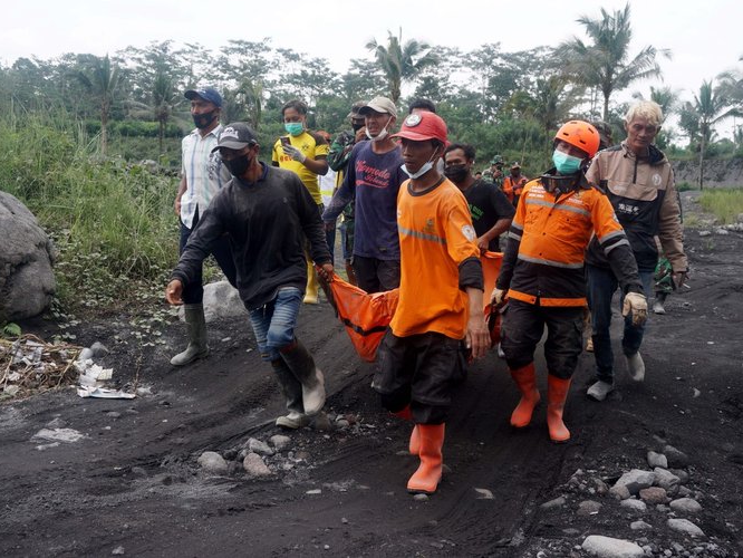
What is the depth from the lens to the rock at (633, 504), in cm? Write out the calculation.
Edges: (621, 500), (647, 509)
Actual span parallel to the image plane ≈ 14.1 cm
Span in pixels = √((647 - 621)² + (509 - 500)²) = 28 px
Focal length ≈ 690 px
Distance from the camera = focal length × actual span / span in pixels = 690 × 14.1 / 28 = 347.5 cm
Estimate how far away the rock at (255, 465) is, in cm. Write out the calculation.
Edges: (248, 453), (263, 476)
Actual span parallel to the image plane ≈ 16.0 cm
Span in pixels = √((263 - 248)² + (476 - 453)²) = 27 px
Distance from the camera = focal length × actual span / span in pixels = 690 × 16.0 / 27 = 408.9 cm
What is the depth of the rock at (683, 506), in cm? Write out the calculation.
Edges: (668, 504), (701, 506)
Actual span parallel to the image plane ≈ 17.1 cm
Span in pixels = √((701 - 668)² + (506 - 504)²) = 33 px
Distance from the camera = focal length × actual span / span in pixels = 690 × 17.1 / 33 = 357.5 cm
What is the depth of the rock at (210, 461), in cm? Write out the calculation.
Edges: (197, 458), (228, 467)
Actual span parallel to the image plane ≈ 19.2 cm
Span in pixels = √((228 - 197)² + (467 - 458)²) = 32 px
Distance from the camera = focal length × actual span / span in pixels = 690 × 19.2 / 32 = 414.0 cm
